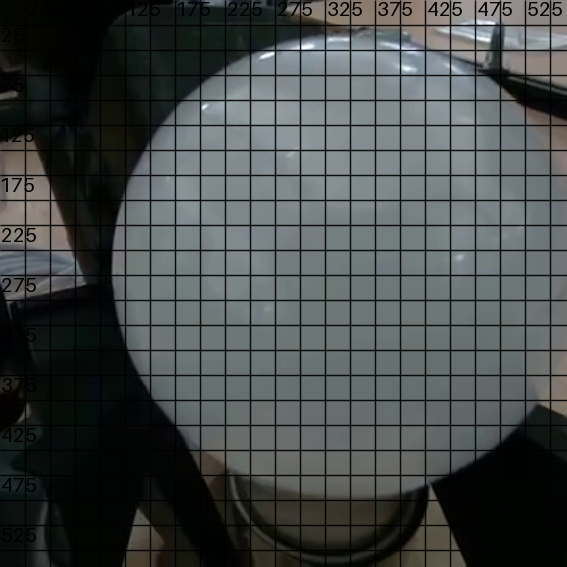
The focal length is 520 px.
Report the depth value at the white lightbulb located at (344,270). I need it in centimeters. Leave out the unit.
5.7

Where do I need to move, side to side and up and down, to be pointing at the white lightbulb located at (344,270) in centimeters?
right: 0.2, then up: 3.7

